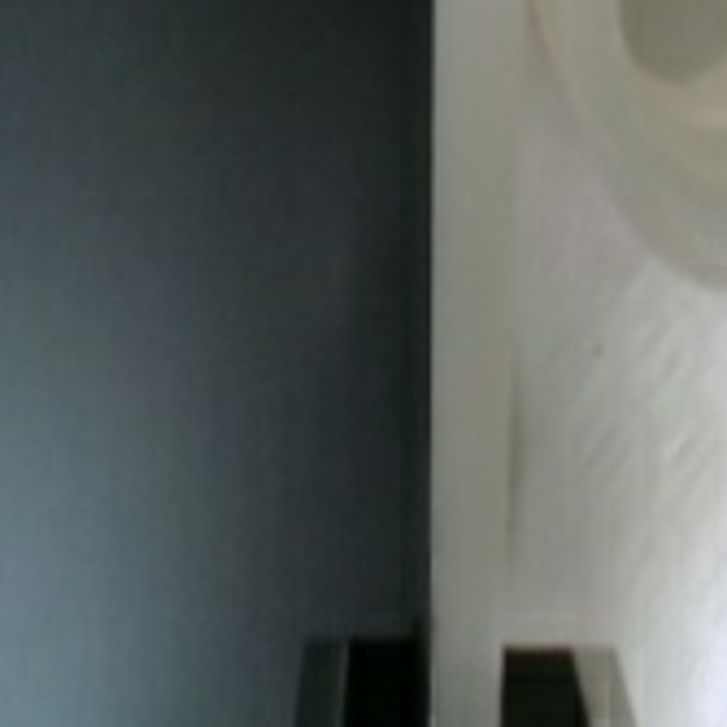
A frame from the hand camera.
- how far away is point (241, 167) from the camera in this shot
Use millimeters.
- About 90 mm.
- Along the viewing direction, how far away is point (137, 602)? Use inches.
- That's 4.3 in.
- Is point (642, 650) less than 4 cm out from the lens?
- Nope.
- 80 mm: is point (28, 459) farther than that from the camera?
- Yep.
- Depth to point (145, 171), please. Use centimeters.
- Around 9.2 cm.
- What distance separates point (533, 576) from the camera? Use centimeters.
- I'd estimate 8.6 cm.
